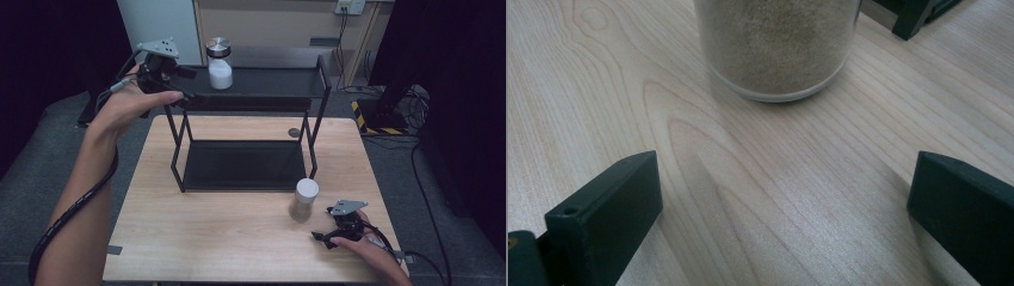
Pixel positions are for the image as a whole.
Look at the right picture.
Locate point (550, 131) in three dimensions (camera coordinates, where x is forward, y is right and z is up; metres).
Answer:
(0.141, -0.115, 0.006)

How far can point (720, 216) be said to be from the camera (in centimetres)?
11.6

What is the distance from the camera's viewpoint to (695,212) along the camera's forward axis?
117 mm

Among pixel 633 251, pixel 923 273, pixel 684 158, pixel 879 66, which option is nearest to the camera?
pixel 633 251

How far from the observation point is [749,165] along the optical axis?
0.416 feet

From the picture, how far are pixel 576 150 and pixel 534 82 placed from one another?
64 millimetres

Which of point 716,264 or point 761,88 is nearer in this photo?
point 716,264

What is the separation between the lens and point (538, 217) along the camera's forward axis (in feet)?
0.39

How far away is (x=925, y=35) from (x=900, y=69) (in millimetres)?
36

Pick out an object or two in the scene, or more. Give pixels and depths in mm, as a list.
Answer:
- tan jar (776, 41): 108 mm

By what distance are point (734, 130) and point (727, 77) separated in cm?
2.7

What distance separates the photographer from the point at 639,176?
8.1cm

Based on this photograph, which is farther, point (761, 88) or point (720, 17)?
point (761, 88)

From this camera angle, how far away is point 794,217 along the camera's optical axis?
0.11 meters

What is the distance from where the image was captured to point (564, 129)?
141 mm

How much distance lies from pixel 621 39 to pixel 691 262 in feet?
0.50

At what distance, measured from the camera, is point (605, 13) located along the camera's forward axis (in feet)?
0.62

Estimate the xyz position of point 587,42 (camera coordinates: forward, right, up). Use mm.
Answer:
(174, -117, 68)
